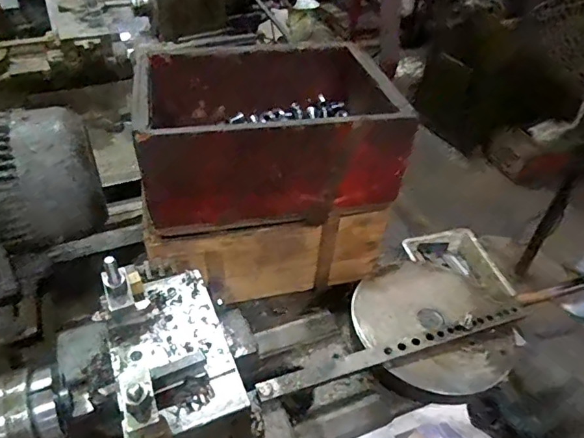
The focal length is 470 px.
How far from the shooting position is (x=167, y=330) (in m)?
0.481

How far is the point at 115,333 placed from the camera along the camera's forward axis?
0.472m

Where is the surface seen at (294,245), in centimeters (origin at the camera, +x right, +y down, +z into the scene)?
(0.3, 4.0, 69.5)

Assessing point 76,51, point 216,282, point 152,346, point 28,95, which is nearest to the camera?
point 152,346

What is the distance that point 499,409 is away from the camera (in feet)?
2.115

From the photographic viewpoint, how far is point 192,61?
0.707 meters

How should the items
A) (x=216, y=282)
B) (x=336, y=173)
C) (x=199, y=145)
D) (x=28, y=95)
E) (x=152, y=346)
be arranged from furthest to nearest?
(x=28, y=95) > (x=216, y=282) > (x=336, y=173) > (x=199, y=145) > (x=152, y=346)

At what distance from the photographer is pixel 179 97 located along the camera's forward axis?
736mm

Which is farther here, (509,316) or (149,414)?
(509,316)

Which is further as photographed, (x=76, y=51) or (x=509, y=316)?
(x=76, y=51)

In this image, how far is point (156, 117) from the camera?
2.404ft

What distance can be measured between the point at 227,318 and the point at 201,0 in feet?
3.095

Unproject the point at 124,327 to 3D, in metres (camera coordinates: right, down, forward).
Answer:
(-0.172, 0.112, 0.472)

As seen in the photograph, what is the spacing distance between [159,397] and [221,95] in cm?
50.6

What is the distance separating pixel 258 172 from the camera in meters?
0.586

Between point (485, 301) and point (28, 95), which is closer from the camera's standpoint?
point (485, 301)

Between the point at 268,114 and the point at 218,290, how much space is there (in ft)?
0.982

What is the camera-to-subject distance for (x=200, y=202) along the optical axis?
598 mm

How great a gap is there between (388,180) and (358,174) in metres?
0.049

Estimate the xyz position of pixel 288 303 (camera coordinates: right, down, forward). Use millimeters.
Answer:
(-6, 135, 750)

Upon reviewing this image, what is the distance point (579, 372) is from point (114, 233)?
5.122ft

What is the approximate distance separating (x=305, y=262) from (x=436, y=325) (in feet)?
0.725

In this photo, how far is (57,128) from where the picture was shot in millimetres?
610
